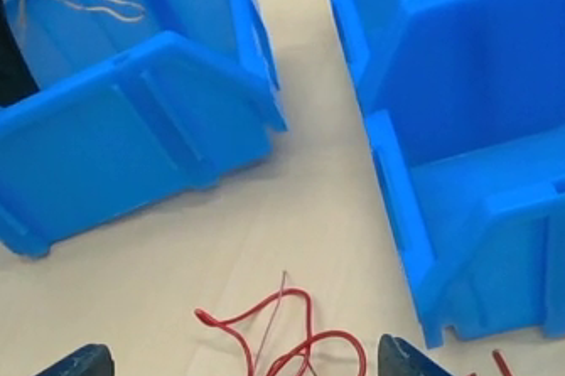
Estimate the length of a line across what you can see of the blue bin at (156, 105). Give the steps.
Physical span ≈ 17.0 cm
Edges: (26, 3), (133, 210)
Span in the image = √((133 - 26)² + (210 - 3)²) = 233 px
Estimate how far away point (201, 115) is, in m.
0.412
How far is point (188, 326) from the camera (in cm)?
40.7
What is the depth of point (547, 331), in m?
0.324
